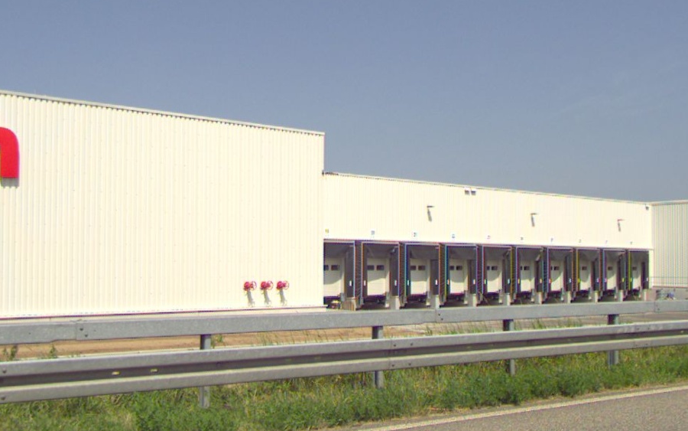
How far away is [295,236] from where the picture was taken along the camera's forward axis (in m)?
32.7

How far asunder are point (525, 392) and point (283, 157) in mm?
25122

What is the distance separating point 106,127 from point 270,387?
67.5 feet

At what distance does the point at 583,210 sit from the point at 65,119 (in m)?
51.8

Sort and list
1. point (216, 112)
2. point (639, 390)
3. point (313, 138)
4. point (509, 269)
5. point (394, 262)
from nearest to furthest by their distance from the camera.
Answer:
point (639, 390) < point (216, 112) < point (313, 138) < point (394, 262) < point (509, 269)

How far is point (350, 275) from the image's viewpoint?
48880mm

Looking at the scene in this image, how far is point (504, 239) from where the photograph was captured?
59.9 metres

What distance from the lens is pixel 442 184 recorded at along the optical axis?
55969 mm

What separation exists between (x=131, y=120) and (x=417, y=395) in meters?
22.6

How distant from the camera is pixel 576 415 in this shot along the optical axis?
7.14 m

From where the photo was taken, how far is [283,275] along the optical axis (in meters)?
31.9

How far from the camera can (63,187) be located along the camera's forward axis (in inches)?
1011

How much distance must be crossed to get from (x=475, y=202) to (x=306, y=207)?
27.5 m

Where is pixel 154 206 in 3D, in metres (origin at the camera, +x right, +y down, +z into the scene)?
(-7.25, -0.34, 28.08)

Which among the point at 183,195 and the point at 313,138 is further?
the point at 313,138

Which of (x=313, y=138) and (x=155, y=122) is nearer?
(x=155, y=122)

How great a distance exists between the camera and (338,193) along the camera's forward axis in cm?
4914

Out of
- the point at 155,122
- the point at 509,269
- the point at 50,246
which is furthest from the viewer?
the point at 509,269

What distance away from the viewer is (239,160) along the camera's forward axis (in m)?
30.9

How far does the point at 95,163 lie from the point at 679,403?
22.7 m

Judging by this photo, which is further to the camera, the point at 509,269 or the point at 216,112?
the point at 509,269

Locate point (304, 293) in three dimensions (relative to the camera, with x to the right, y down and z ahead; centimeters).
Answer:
(-177, 329, 3282)

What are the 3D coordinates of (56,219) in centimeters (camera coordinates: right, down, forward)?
(-1012, 13, 2550)
